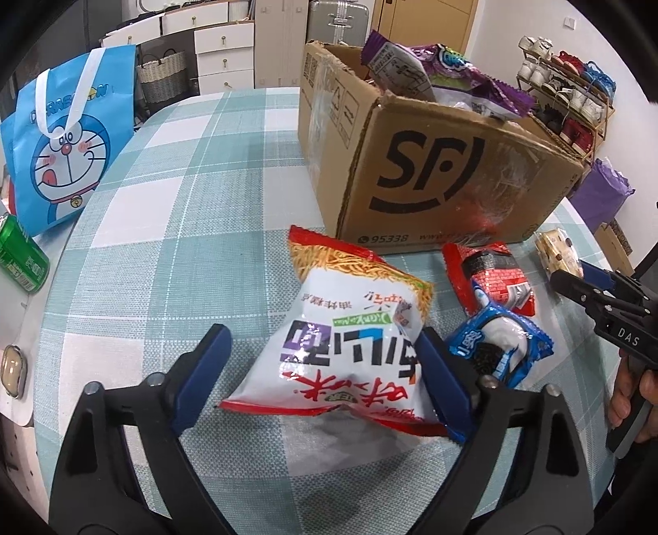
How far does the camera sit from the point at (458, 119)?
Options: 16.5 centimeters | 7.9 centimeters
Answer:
7.9 centimeters
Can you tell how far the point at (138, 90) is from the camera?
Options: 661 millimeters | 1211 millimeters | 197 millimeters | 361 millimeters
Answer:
1211 millimeters
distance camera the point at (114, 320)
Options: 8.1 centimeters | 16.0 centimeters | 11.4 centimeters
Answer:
11.4 centimeters
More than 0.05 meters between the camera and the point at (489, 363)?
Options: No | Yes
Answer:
Yes
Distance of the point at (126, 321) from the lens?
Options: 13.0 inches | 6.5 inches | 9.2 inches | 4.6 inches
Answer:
4.6 inches
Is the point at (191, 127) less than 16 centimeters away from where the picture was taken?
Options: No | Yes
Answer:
No
